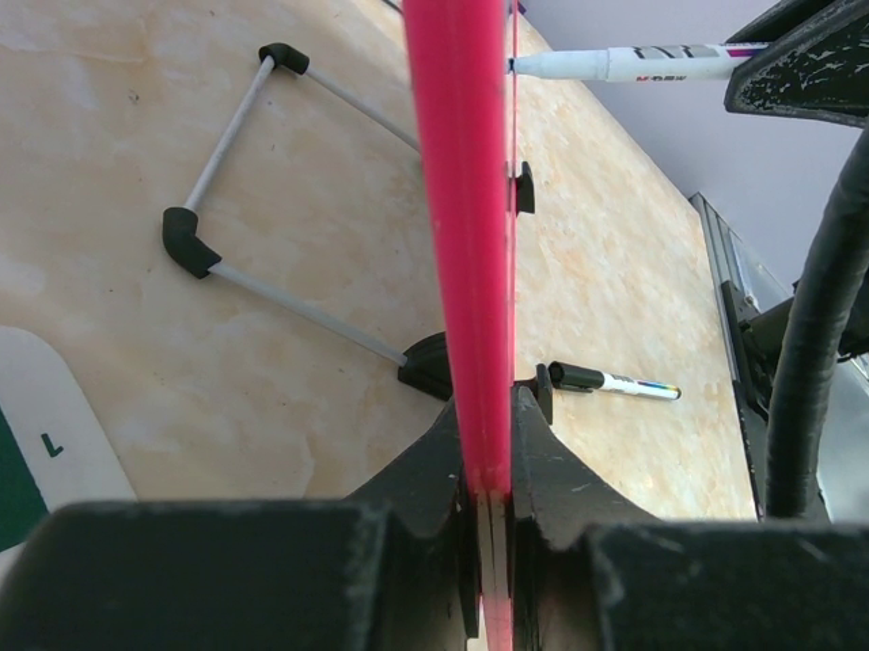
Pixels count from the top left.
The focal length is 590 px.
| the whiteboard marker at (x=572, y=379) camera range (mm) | 322 |
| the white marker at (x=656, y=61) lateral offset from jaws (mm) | right by 51 |
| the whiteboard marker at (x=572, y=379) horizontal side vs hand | right |
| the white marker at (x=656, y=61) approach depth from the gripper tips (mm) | 99 |
